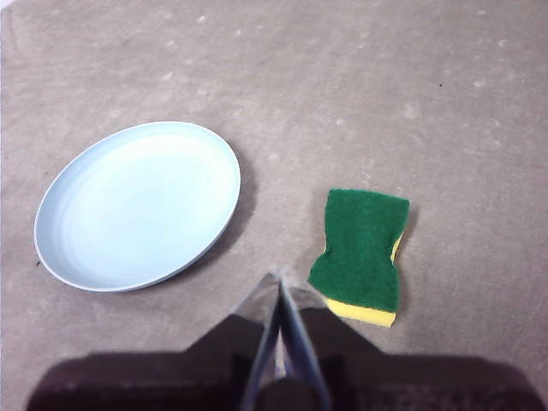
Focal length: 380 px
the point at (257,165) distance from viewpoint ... 0.41 m.
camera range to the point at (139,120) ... 0.48 m.
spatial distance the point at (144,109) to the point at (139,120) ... 0.02 m.
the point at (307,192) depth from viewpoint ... 0.38 m.
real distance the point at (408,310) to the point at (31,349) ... 0.31 m.
